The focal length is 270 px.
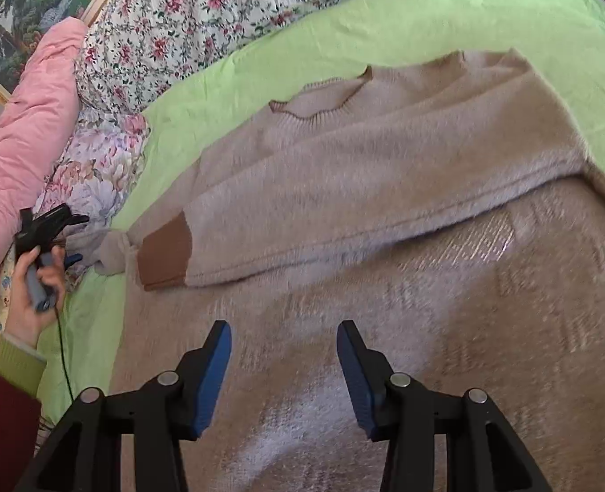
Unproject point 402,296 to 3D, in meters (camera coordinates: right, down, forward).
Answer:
(0.055, 0.027, 0.141)

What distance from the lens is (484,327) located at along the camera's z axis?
0.109 meters

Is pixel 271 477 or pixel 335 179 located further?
pixel 335 179

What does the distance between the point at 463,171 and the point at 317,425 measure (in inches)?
6.61

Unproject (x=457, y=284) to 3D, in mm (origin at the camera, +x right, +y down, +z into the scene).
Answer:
(83, 19, 128)

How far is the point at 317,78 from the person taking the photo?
32.8 cm

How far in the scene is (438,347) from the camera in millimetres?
118

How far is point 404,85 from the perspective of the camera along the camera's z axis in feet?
0.794

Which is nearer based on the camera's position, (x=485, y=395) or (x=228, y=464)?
(x=485, y=395)

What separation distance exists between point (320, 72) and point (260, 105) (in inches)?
4.02

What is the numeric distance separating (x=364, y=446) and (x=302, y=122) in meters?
0.294

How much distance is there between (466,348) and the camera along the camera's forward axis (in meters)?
0.110

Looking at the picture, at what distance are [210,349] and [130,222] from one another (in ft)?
1.453

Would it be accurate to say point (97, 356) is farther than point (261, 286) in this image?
Yes

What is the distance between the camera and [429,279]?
0.137m

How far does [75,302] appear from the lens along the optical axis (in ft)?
1.255

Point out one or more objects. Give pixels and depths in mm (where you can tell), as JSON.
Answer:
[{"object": "beige fuzzy sweater", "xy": [374, 239], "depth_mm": 157}, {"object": "brown cuff", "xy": [163, 255], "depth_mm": 247}, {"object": "green sheet", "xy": [329, 21]}]

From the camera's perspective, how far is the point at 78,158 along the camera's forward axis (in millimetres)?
451
